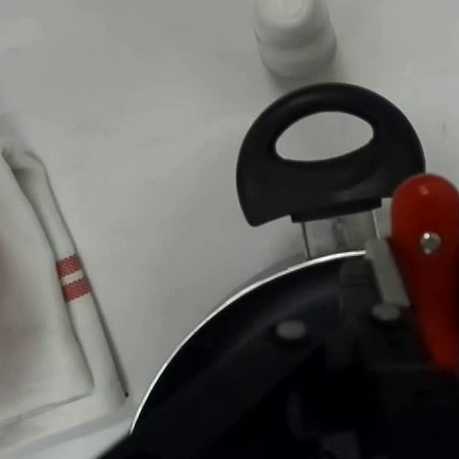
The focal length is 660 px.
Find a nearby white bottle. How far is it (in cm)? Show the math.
Location: (295, 33)
Endpoints: (256, 42), (329, 18)
Apparent span = sqrt((329 - 256)^2 + (42 - 18)^2) = 77 px
Real span ≈ 4.0 cm
Distance from the camera = focal length * real span / apparent span = 660 * 4.0 / 77 = 34.3 cm
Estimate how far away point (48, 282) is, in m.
0.381
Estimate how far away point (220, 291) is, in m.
0.396
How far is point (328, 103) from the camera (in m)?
0.280
